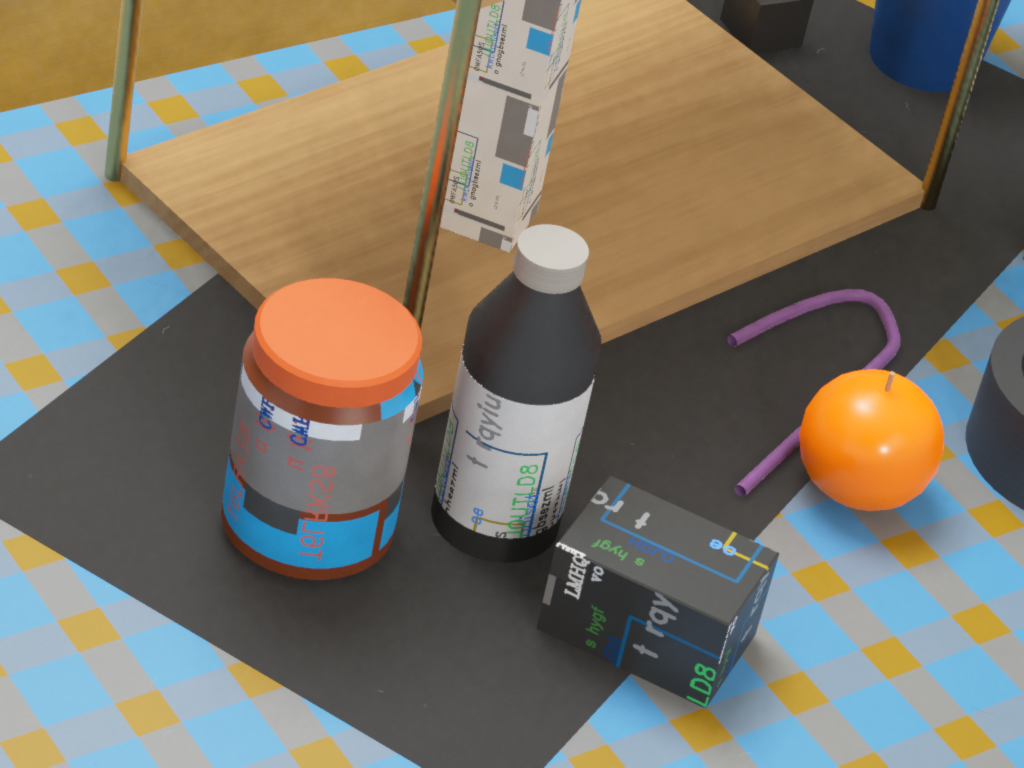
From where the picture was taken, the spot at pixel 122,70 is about 1.5 m away.
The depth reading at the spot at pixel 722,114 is 1.7 m.
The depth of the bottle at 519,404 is 1.4 m.
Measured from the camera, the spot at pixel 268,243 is 1.5 m away.
